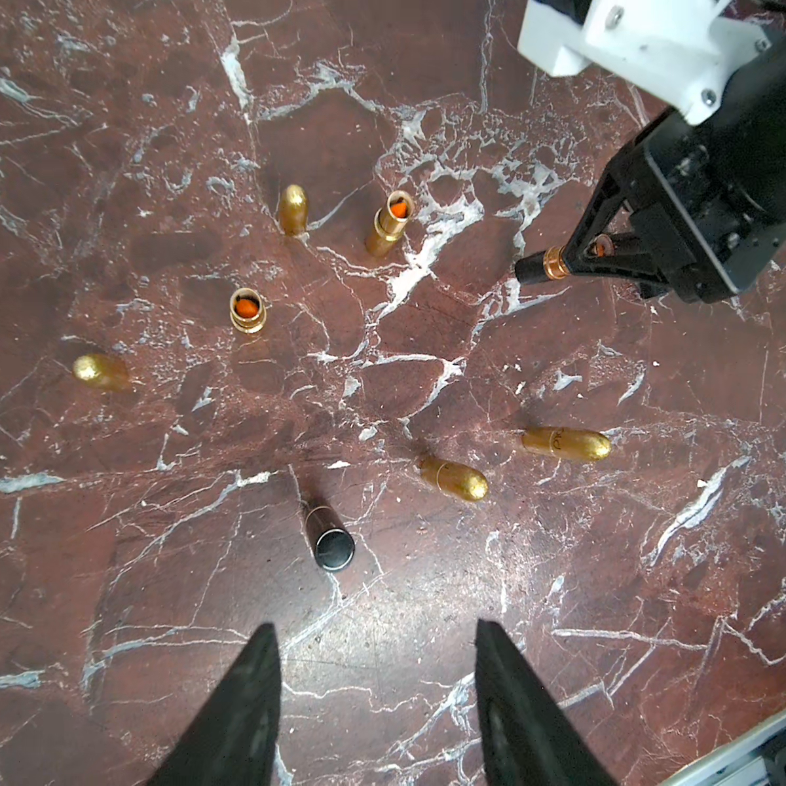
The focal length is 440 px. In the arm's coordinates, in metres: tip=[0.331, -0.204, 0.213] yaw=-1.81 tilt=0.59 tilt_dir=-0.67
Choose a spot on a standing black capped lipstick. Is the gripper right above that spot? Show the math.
Standing black capped lipstick: pixel (327, 538)
Spot straight below the gripper: (296, 494)
Error right in the picture ≈ 0.007 m
Error up in the picture ≈ -0.008 m
Picture right, in the arm's axes = (cos(yaw), sin(yaw)) = (cos(-1.81), sin(-1.81)) = (-0.237, -0.972)
Picture up, in the arm's axes = (-sin(yaw), cos(yaw)) = (0.972, -0.237)
Move = error right × picture right + error up × picture up = 0.007 × (-0.237, -0.972) + (-0.008) × (0.972, -0.237) = (-0.009, -0.005) m
Goal = tip + move = (0.331, -0.204) + (-0.009, -0.005) = (0.322, -0.209) m
Length of the move = √((-0.009)² + (-0.005)²) = 0.010 m
Lined up (within 0.02 m)? 0.010 < 0.02, so yes
